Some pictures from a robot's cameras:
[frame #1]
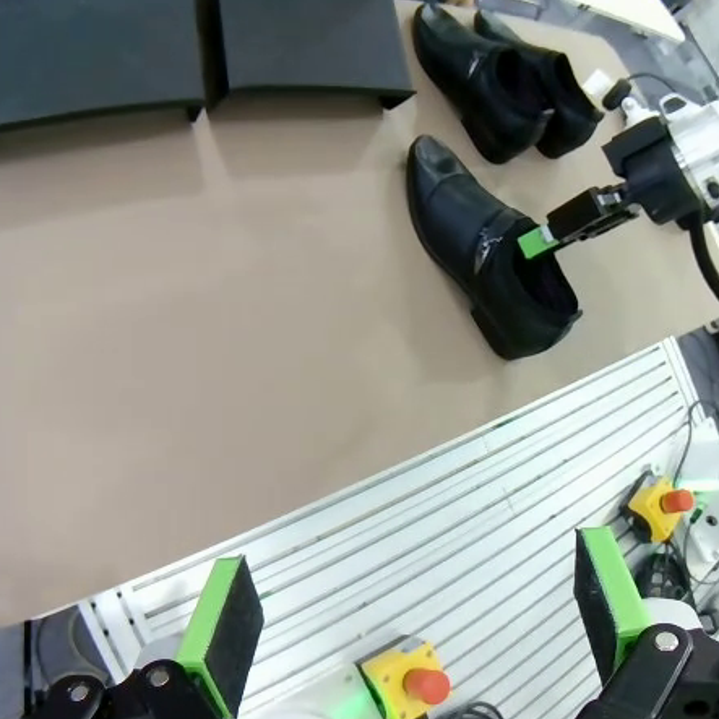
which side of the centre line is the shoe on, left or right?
right
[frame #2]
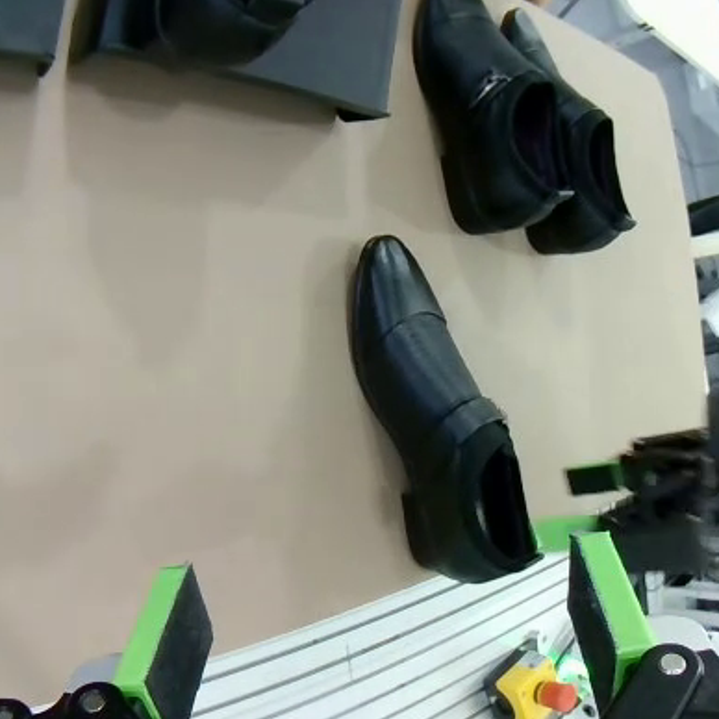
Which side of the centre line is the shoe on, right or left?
right
